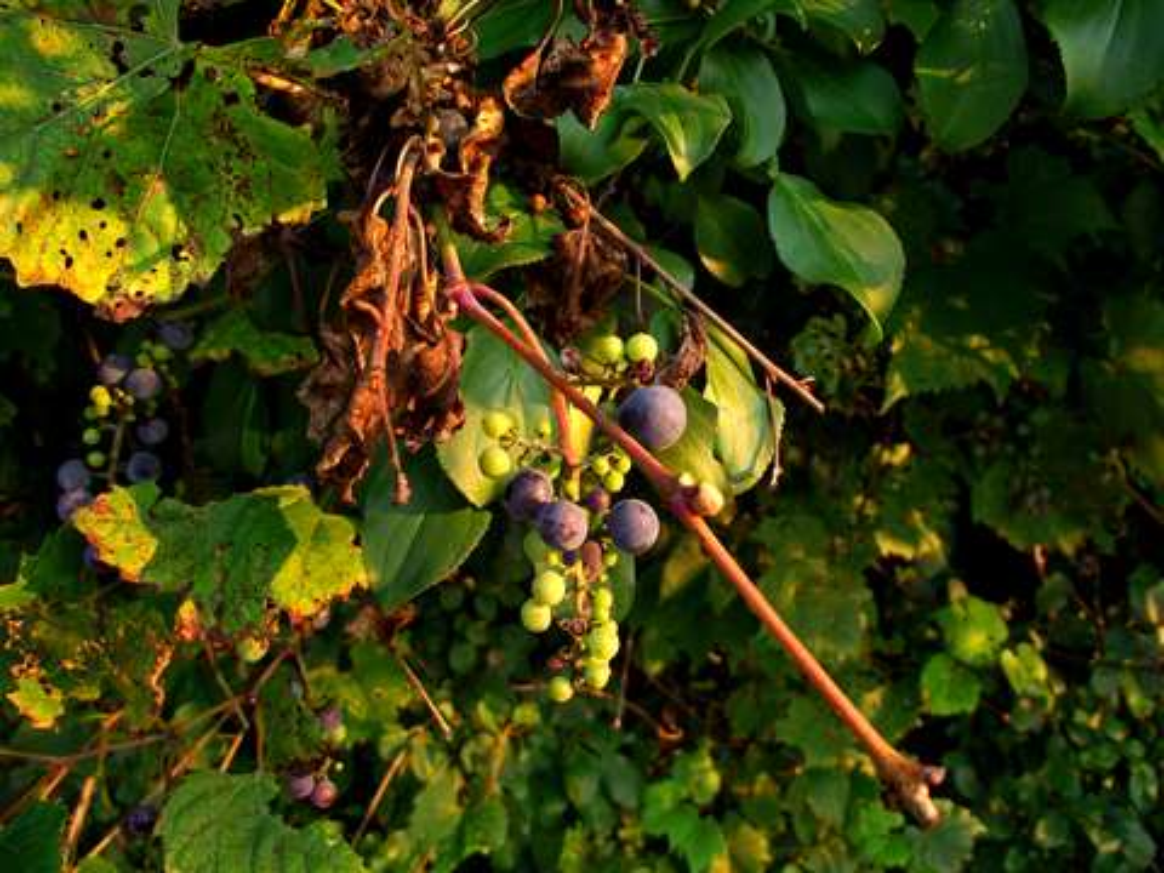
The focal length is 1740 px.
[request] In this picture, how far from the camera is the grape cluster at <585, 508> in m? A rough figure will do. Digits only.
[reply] 0.42
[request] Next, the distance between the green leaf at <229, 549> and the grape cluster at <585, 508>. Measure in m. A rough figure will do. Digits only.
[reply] 0.12
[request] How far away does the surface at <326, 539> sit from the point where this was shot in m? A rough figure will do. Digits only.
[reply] 0.48
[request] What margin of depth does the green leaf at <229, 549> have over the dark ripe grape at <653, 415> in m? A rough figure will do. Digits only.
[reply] 0.10
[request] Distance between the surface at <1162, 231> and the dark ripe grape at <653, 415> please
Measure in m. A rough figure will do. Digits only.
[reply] 0.33
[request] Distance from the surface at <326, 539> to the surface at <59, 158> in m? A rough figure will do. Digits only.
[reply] 0.12
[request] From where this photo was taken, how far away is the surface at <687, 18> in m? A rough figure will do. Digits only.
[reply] 0.48
